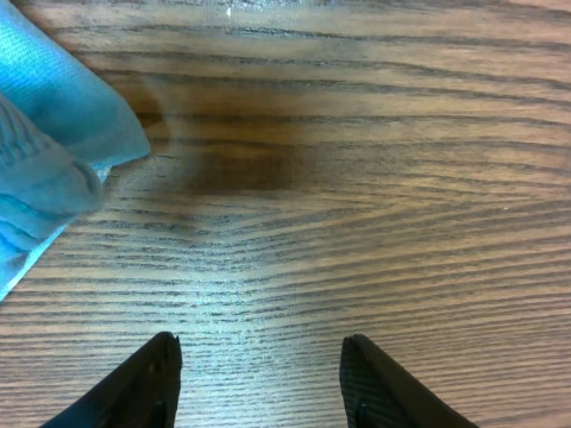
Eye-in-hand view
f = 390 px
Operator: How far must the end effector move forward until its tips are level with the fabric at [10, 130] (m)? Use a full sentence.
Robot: The remaining forward travel before the fingers are even with the fabric is 0.006 metres.
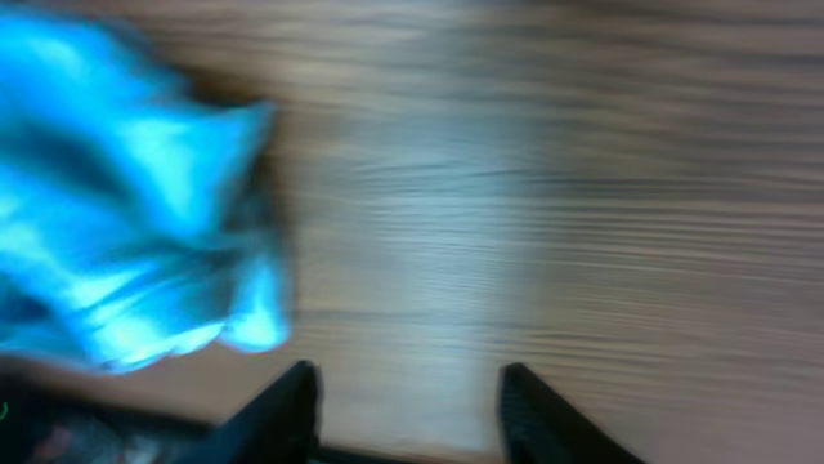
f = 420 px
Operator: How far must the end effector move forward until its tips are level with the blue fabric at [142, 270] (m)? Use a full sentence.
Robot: The remaining forward travel before the fingers are even with the blue fabric is 0.070 metres.
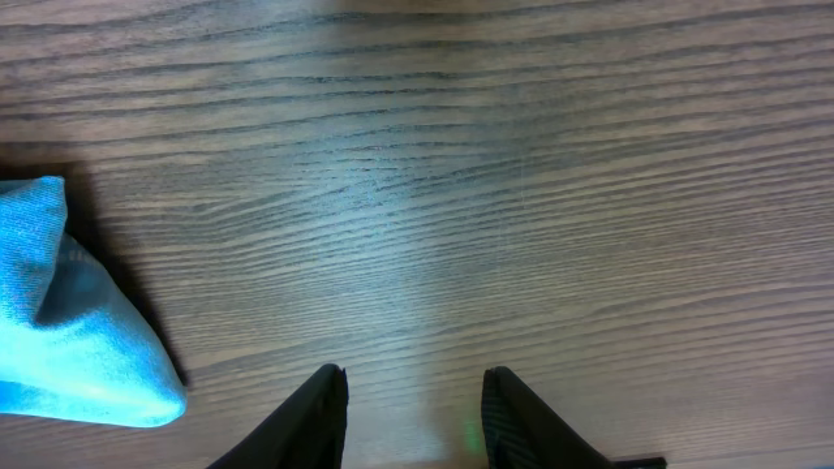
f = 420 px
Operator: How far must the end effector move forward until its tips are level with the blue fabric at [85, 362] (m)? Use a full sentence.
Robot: The remaining forward travel before the fingers are even with the blue fabric is 0.067 metres.
